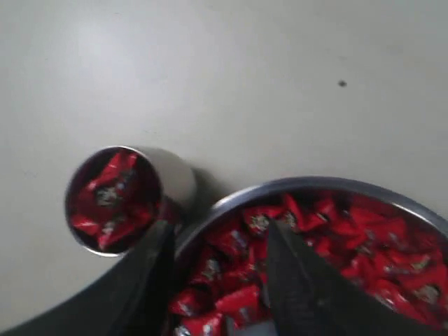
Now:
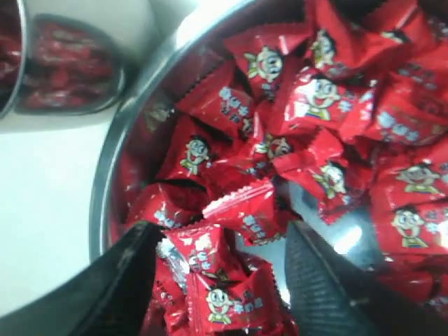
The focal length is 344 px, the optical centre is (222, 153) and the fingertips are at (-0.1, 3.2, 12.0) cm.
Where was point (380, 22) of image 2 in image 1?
[316, 209]
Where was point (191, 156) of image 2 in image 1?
[209, 269]
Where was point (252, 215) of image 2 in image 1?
[244, 307]
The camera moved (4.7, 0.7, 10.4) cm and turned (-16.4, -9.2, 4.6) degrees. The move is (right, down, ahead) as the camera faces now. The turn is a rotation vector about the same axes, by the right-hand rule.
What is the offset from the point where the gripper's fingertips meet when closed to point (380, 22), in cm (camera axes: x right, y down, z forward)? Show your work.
Match in image 1: (316, 209)
Lens distortion: small
Corrected for the turn = (316, 209) rotated by (16.4, 9.2, -4.6) degrees = (379, 100)
Disparity in y = 100 - 22 = 78 px
Pixels from centre = 100 - 153 = -53 px
Depth = (focal length * move down - pixels from centre * move ahead) / disparity = (344 * 0.7 - (-53) * 10.4) / 78 = (240.8 - (-551.2)) / 78 = 792 / 78 = 10.2 cm
Right of the camera = (x - centre x) * depth / focal length = (380 - 222) * 10.2 / 344 = 4.7 cm
Down from the camera = (y - centre y) * depth / focal length = (22 - 153) * 10.2 / 344 = -3.9 cm
From the fingertips = (right, down, depth) - fingertips = (4.7, -3.9, 10.2) - (-0.1, 3.2, 12.0) = (4.8, -7.1, -1.8) cm
Between the fingers? no
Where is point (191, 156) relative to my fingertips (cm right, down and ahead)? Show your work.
Match in image 1: (209, 269)
Lens distortion: small
Corrected for the turn = (209, 269) rotated by (16.4, 9.2, -4.6) degrees = (269, 165)
Disparity in x = 269 - 191 = 78 px
Pixels from centre = 269 - 222 = 47 px
Depth = (focal length * move right - pixels from centre * move ahead) / disparity = (344 * 4.7 - 47 * 10.4) / 78 = (1616.8 - 488.8) / 78 = 1128 / 78 = 14.5 cm
Right of the camera = (x - centre x) * depth / focal length = (191 - 222) * 14.5 / 344 = -1.3 cm
Down from the camera = (y - centre y) * depth / focal length = (156 - 153) * 14.5 / 344 = 0.1 cm
From the fingertips = (right, down, depth) - fingertips = (-1.3, 0.1, 14.5) - (-0.1, 3.2, 12.0) = (-1.2, -3.1, 2.5) cm
Between the fingers? no
